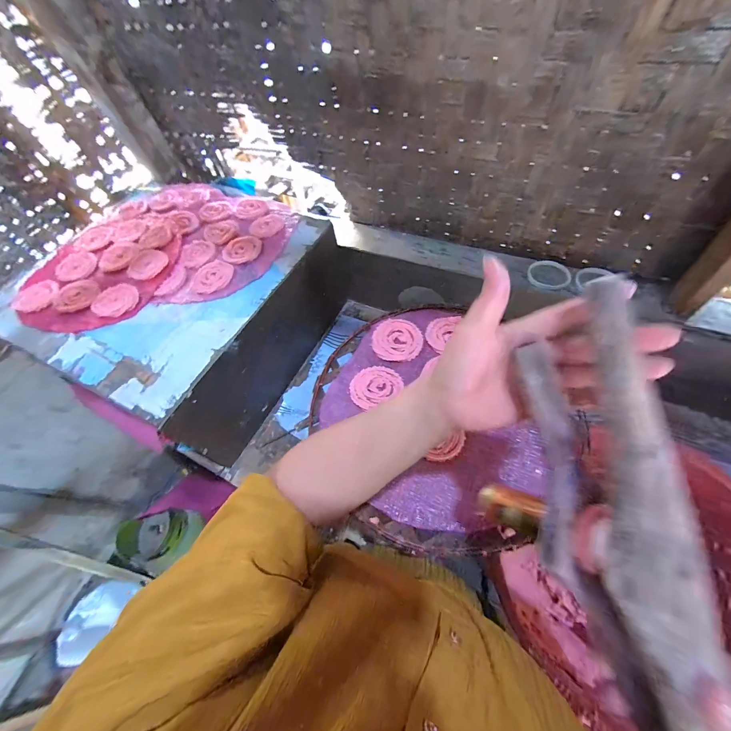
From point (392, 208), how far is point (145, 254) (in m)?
0.594

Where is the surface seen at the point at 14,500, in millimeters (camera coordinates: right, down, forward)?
(-1082, 416, 954)

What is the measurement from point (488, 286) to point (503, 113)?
551 millimetres

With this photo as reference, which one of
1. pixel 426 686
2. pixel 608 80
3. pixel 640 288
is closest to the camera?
pixel 426 686

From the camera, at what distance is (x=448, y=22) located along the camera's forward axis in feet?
1.584

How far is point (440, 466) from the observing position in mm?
412

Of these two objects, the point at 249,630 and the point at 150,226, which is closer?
the point at 249,630

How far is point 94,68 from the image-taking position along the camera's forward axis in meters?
0.799

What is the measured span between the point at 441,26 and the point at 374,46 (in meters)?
0.125

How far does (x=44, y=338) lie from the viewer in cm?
58.6

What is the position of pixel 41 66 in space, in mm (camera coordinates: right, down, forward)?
(-810, -747, 774)

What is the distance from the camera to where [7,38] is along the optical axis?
71.8 cm

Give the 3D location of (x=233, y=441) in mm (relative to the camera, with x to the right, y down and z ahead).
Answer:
(-282, 162, 662)

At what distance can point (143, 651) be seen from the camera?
174 millimetres

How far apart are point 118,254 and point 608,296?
2.916ft

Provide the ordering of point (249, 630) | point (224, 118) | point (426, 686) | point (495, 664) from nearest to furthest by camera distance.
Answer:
1. point (249, 630)
2. point (426, 686)
3. point (495, 664)
4. point (224, 118)

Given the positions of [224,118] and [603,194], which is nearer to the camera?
[603,194]

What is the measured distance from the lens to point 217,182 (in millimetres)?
1060

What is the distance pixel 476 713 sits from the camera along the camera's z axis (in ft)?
0.713

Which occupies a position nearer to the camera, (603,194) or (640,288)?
(603,194)

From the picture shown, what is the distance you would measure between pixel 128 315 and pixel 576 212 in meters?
0.925

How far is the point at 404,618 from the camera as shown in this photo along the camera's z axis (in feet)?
0.852

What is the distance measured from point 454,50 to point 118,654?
0.806m
